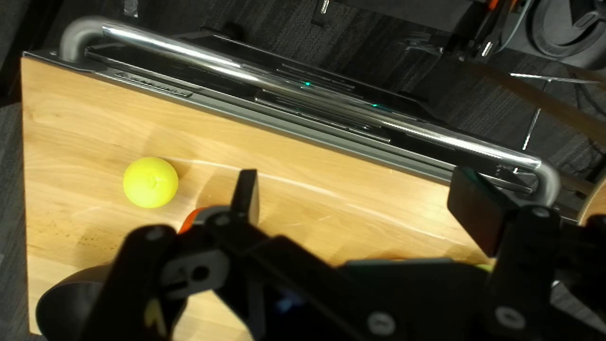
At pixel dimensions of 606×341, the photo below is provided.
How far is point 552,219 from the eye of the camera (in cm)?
10.7

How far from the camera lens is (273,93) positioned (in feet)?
1.482

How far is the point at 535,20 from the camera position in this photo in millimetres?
459

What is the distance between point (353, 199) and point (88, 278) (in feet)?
1.190

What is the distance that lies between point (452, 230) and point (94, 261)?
19.93 inches

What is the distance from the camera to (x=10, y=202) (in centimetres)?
148.4

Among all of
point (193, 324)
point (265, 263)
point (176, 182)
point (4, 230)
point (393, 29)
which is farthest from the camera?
point (4, 230)

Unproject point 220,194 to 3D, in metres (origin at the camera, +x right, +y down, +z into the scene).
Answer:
(-0.111, 0.036, 0.451)

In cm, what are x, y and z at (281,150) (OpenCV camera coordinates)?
(-3.0, -2.0, 42.4)

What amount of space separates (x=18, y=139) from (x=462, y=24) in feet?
5.343

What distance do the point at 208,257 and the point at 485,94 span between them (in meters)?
1.317

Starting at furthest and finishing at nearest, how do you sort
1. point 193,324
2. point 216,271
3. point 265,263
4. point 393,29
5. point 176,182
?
point 393,29 → point 193,324 → point 176,182 → point 216,271 → point 265,263

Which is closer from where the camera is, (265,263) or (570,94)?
(265,263)

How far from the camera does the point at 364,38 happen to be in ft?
3.771

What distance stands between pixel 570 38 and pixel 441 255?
1.137 feet

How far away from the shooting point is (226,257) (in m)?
0.109

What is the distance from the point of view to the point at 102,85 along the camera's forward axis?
405mm

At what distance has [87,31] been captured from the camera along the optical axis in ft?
1.339

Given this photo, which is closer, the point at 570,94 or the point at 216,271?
the point at 216,271

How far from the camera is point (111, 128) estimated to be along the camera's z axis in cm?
42.4

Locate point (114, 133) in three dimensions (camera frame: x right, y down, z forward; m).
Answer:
(-0.236, -0.041, 0.426)

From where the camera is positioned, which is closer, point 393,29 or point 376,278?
point 376,278

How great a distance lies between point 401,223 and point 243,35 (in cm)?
93.7
